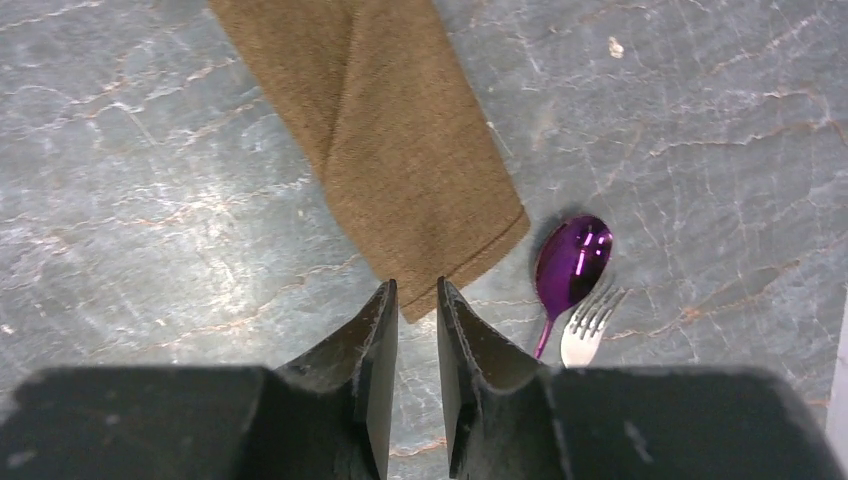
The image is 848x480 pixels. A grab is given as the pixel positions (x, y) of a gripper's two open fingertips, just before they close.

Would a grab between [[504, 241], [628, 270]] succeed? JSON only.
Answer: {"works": true}

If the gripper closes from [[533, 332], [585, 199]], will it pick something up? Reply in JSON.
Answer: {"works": false, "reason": "slips"}

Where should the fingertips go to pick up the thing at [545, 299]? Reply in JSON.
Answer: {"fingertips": [[511, 262], [601, 296]]}

